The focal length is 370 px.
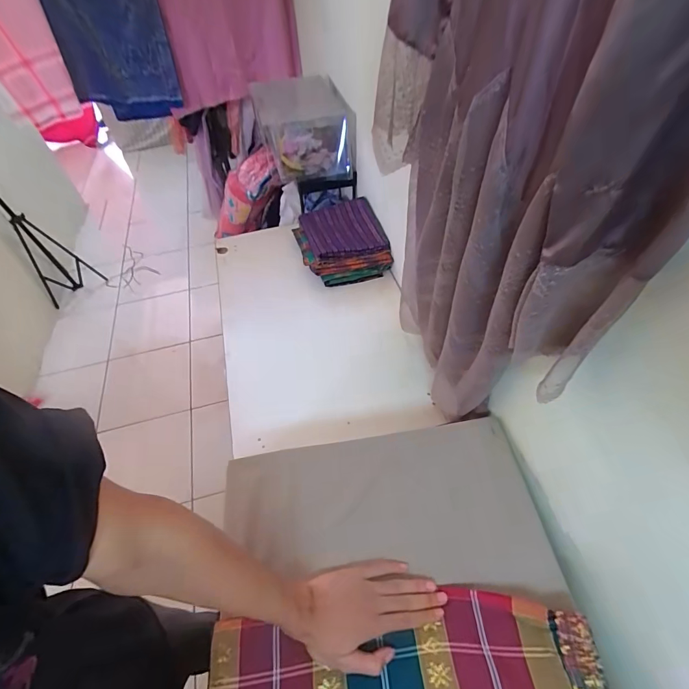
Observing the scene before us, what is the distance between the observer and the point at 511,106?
0.383 metres

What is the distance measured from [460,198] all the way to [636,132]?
0.273m

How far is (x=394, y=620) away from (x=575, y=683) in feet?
0.705

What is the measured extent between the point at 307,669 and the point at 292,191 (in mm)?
1416

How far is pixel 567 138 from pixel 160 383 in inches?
80.76

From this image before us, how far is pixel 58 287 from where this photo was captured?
2.231m

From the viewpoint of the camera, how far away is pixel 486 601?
0.493m

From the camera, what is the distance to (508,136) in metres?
0.390

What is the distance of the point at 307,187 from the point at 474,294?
3.339 ft

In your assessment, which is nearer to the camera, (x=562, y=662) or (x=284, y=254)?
(x=562, y=662)

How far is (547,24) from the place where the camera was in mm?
321

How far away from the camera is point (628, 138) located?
0.855ft

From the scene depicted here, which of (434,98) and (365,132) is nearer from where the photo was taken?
(434,98)

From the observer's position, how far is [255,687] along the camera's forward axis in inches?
17.84

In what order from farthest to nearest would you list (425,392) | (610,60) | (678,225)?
(425,392) → (678,225) → (610,60)

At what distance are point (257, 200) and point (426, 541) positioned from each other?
236.1cm

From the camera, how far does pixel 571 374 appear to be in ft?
1.379

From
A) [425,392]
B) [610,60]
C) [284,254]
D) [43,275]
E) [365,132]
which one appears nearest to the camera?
[610,60]

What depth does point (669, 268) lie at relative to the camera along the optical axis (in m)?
0.300

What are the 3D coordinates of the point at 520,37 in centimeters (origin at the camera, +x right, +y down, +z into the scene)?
(16.4, -28.5, 34.4)

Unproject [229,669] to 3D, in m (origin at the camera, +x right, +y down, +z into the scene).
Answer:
(-0.143, 0.407, 0.464)

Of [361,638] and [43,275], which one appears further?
[43,275]

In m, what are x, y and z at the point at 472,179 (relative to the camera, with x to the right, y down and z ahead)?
(0.170, -0.219, 0.491)
